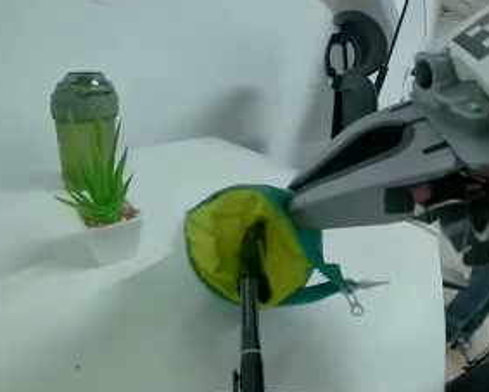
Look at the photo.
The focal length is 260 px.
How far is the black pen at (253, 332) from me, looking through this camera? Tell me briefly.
I'd say 11.7 cm.

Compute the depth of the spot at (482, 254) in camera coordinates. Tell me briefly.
About 13.7 cm.

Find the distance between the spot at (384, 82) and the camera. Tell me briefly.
Roughly 115.7 cm from the viewpoint.

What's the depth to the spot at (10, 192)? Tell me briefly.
The camera is 31.1 cm from the spot at (10, 192).

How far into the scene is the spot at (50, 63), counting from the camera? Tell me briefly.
40.5 cm from the camera.

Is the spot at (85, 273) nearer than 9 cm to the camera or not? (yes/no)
no

